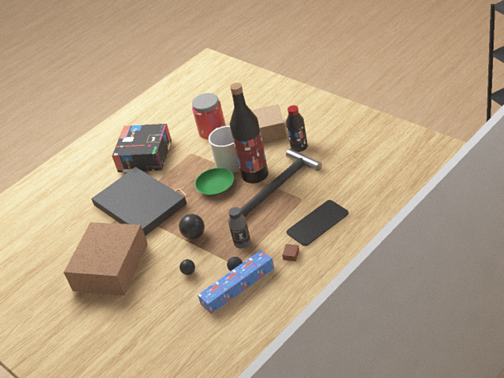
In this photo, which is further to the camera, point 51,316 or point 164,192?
point 164,192

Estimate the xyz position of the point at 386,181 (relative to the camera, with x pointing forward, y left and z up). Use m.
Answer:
(2.103, -0.357, 0.020)

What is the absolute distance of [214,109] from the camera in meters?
2.30

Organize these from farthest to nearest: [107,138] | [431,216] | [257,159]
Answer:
[107,138]
[257,159]
[431,216]

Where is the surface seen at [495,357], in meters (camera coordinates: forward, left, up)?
(2.537, -0.781, -0.539)

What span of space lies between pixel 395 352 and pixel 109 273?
0.72 meters

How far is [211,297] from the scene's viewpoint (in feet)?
6.08

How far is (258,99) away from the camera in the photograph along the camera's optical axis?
2.48 metres

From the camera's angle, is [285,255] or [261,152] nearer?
[285,255]

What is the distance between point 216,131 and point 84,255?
1.723ft

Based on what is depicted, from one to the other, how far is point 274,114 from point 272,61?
203.3 centimetres

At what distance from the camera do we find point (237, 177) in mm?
2216

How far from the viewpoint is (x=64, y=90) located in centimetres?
441.7

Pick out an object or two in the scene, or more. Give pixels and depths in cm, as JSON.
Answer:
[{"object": "block", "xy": [290, 252], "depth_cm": 194.4}, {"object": "box", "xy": [106, 258], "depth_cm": 195.8}]

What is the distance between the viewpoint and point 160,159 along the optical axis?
2.28 meters

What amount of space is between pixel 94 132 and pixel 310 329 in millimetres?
1218

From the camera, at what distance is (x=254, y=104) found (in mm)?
2463

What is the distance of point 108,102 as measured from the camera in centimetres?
424.8
